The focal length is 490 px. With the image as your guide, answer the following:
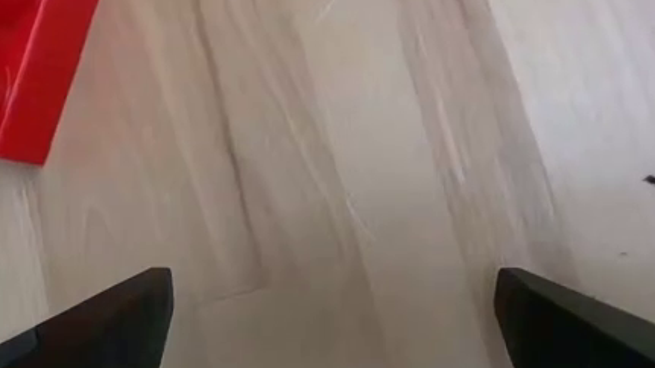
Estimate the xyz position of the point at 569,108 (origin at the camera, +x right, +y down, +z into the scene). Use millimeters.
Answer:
(55, -17, 117)

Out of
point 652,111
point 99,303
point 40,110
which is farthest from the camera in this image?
point 40,110

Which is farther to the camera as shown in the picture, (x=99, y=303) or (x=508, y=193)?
(x=508, y=193)

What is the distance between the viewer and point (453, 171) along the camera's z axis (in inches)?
4.75

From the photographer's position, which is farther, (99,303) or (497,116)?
(497,116)

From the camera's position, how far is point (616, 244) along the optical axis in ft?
0.370

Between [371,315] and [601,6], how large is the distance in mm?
89

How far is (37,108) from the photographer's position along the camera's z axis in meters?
0.133

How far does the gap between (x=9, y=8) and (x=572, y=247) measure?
14.7 cm

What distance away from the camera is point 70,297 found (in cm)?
13.8

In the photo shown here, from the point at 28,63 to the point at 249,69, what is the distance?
0.059m

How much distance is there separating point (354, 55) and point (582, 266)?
73 millimetres

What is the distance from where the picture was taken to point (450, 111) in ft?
0.400

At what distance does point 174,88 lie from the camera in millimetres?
137

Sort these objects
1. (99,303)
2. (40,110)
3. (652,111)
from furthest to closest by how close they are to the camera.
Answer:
(40,110), (652,111), (99,303)

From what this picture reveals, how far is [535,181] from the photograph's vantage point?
11.7cm

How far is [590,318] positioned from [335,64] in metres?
0.081

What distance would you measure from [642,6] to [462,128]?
4.6 centimetres

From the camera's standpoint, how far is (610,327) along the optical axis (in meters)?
0.078

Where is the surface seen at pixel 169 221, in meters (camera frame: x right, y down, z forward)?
(-0.044, 0.010, 0.134)

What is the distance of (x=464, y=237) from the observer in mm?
119

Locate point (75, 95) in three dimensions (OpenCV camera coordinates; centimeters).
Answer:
(-7.6, -2.7, 14.3)
